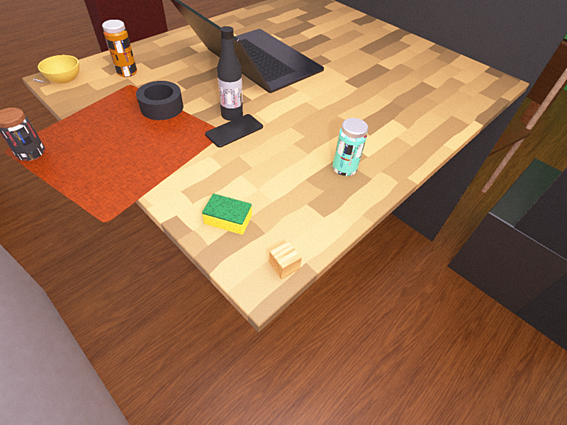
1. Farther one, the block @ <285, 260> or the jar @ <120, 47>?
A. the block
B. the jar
B
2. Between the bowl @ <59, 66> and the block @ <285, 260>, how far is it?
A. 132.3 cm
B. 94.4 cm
B
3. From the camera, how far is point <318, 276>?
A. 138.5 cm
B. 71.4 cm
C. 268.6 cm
B
